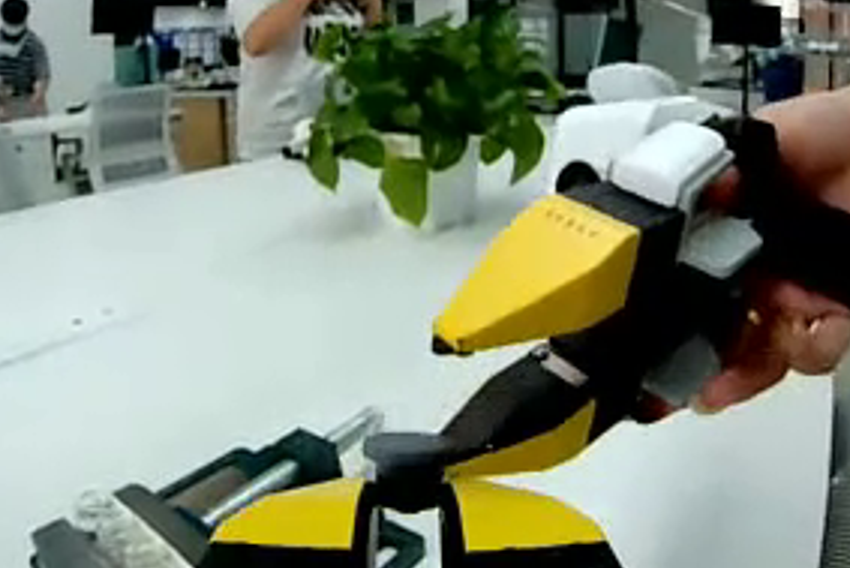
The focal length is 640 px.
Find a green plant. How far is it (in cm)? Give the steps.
Location: (443, 82)
Opposite edges: (313, 132), (534, 108)
Span in the image = √((534 − 313)² + (132 − 108)²) = 222 px
True span ≈ 28.6 cm
Depth = focal length × true span / span in the image = 640 × 28.6 / 222 = 82.5 cm
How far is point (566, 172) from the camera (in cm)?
25.4
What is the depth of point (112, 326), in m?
0.544
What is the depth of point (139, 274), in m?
0.685
